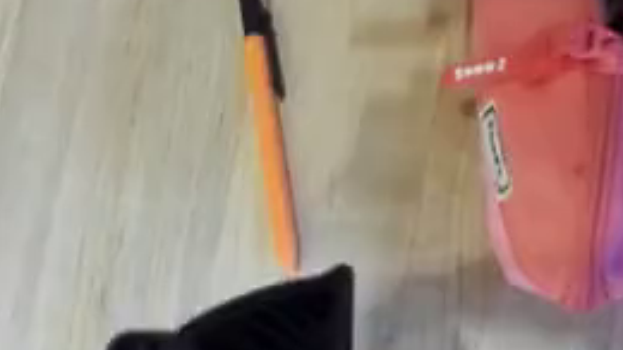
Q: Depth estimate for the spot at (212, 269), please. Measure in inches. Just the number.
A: 16.3
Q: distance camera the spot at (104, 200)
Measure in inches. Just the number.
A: 17.2
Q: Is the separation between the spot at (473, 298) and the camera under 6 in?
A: no
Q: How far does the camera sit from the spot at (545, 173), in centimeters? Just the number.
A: 30.7
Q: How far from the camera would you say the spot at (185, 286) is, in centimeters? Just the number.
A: 41.6
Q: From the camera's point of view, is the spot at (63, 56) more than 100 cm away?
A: no
